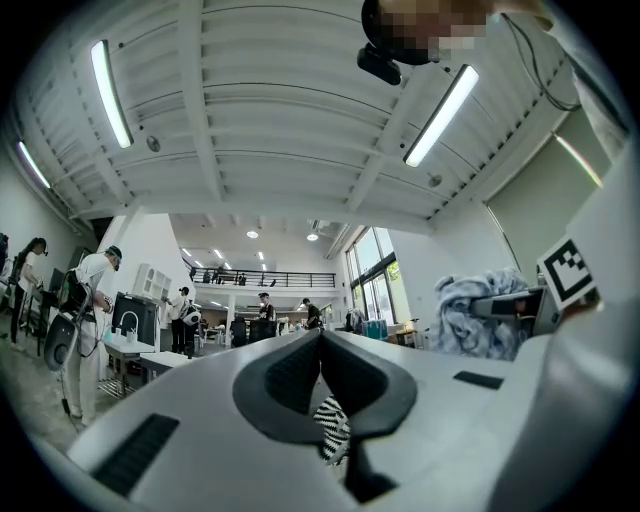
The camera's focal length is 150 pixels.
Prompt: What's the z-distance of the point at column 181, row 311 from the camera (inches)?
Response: About 116.2 inches.

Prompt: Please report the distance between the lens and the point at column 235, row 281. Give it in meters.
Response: The depth is 6.904 meters.

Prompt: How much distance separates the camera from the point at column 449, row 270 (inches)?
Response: 94.3 inches.

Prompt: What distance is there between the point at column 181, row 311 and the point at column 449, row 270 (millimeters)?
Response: The distance is about 6165 millimeters.

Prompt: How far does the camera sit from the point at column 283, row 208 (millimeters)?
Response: Close to 2067 millimeters.

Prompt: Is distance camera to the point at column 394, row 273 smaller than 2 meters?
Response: no

